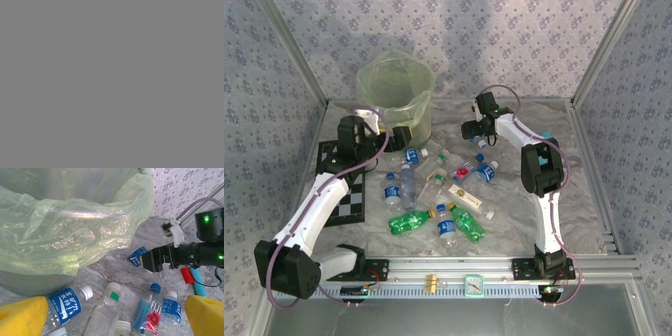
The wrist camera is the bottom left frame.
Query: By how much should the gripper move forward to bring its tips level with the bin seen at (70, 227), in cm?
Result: 2.0 cm
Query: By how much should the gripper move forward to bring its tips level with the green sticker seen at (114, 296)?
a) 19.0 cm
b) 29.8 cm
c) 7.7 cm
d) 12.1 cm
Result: a)
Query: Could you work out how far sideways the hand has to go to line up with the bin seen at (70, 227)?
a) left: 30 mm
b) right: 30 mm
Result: a)
